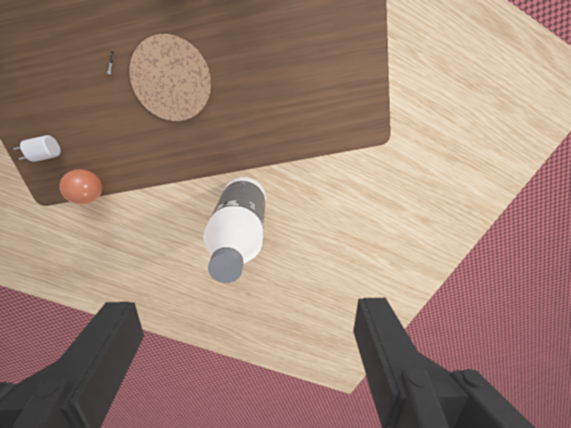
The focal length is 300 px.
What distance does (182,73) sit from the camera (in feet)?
1.15

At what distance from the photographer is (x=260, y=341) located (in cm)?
53.1

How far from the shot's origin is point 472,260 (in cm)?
160.5

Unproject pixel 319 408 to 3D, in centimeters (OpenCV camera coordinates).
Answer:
(24.0, 136.3, 206.8)

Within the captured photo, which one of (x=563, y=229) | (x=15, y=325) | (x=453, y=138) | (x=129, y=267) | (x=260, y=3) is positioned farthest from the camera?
(x=15, y=325)

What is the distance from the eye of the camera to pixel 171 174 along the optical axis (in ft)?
1.32

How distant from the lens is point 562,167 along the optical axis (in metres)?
1.41

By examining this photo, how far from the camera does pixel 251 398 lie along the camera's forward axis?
2.00 meters

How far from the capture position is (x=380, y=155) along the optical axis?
1.314ft

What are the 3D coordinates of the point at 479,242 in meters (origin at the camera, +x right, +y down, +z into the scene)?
(1.023, 0.148, 1.559)

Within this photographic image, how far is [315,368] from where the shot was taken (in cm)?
56.3

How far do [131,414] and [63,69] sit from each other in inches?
95.15

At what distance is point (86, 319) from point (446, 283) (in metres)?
2.05

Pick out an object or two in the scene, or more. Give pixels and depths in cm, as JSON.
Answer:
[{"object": "coaster", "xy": [169, 77], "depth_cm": 35.0}, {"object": "bolt", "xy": [111, 62], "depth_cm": 34.3}, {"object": "plug", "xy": [39, 148], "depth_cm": 35.9}, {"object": "bottle", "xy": [235, 229], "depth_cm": 28.3}, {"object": "ball", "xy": [80, 186], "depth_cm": 36.3}]

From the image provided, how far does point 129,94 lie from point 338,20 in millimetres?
262

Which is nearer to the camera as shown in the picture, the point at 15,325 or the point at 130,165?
the point at 130,165

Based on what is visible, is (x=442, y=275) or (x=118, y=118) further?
(x=442, y=275)

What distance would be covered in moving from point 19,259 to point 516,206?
6.146 feet
